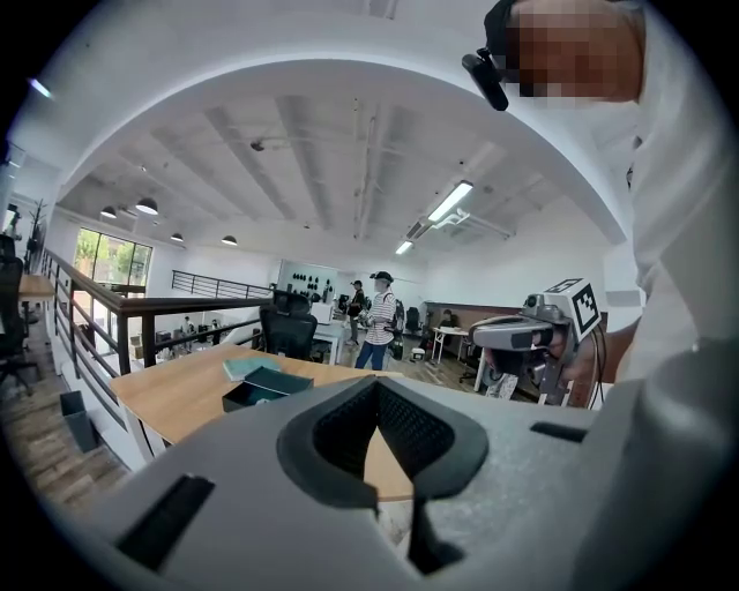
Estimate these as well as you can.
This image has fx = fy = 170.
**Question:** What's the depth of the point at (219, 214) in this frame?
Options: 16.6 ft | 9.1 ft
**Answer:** 16.6 ft

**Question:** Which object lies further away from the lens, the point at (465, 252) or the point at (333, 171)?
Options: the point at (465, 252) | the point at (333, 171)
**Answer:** the point at (465, 252)

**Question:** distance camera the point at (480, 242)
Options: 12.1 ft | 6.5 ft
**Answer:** 12.1 ft

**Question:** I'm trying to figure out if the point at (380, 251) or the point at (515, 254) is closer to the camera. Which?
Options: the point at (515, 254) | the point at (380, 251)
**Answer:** the point at (515, 254)

